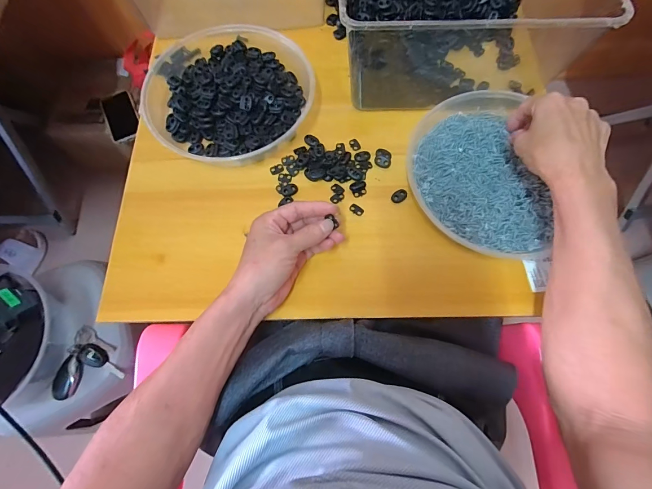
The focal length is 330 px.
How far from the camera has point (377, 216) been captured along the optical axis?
16.60 inches

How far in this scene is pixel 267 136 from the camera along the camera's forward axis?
45.0cm

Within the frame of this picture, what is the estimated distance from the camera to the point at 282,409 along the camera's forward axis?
0.985 feet

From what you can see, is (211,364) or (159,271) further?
(159,271)

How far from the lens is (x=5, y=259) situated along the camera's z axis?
3.008 feet

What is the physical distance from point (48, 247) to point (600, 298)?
1.25 meters

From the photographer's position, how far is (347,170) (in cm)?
43.3

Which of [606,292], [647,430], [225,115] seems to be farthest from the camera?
[225,115]

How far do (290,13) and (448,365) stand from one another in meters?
0.66

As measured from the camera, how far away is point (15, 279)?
1.725ft

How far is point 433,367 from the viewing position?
35.2 cm

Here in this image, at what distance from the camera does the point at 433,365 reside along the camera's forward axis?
1.154 feet

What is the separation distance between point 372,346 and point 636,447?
0.699 ft

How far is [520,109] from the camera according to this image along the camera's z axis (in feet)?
1.32

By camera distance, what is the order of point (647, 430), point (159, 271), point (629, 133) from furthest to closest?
point (629, 133) > point (159, 271) > point (647, 430)

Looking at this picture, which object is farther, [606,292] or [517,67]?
[517,67]

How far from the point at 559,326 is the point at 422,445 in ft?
0.59

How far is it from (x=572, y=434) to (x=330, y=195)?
34.6cm

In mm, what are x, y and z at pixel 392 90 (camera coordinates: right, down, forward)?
(90, -209, 448)

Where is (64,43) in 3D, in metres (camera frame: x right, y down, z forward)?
(-0.668, -0.513, 0.842)

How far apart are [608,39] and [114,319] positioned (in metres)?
1.44

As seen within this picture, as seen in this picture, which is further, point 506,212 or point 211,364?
point 506,212

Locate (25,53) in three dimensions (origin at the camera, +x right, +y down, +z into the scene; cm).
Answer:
(-70.6, -44.9, 77.3)
